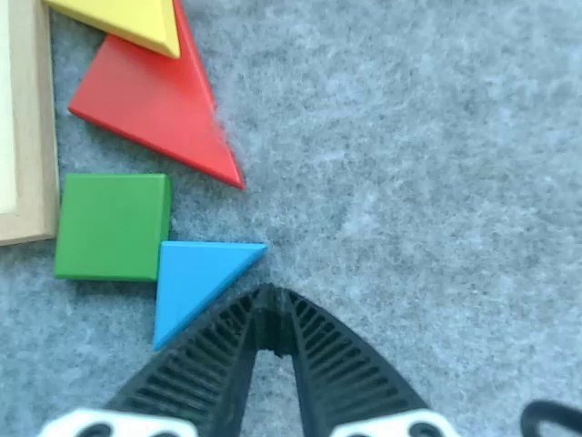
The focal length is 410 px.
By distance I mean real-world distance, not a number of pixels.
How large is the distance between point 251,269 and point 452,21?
4.39 inches

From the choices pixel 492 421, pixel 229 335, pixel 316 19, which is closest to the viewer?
pixel 229 335

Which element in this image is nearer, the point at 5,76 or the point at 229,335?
the point at 229,335

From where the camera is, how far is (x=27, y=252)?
0.140 m

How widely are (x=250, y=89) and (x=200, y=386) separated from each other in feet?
0.329

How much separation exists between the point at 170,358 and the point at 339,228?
6.8 cm

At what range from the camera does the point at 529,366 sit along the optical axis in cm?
12.8

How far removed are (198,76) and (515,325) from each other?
13.1 cm

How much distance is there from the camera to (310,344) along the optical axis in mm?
102

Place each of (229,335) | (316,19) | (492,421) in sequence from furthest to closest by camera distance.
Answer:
(316,19)
(492,421)
(229,335)

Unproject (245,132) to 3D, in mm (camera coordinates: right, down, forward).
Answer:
(-19, -30, 143)

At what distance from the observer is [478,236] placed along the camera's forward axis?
134mm

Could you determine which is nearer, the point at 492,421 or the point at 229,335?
the point at 229,335

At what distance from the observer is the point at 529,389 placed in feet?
0.416

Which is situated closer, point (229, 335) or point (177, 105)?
point (229, 335)

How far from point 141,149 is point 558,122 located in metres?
0.143

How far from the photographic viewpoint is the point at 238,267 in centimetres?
12.9

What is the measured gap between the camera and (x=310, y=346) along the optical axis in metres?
0.102

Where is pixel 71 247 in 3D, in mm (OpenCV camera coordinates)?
(-74, 9, 132)

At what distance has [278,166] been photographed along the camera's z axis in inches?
5.52

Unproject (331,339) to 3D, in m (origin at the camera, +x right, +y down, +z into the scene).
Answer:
(0.007, 0.030, 0.102)

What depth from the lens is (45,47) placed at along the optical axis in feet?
0.483

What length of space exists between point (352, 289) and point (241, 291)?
37 mm
